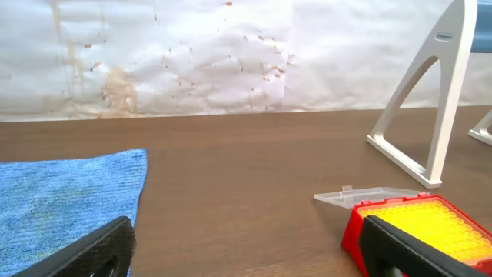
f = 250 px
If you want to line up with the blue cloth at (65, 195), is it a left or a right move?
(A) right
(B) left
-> (B) left
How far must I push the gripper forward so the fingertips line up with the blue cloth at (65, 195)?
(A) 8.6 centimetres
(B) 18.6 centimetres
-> (B) 18.6 centimetres
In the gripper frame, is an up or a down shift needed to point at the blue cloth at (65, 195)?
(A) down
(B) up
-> (A) down
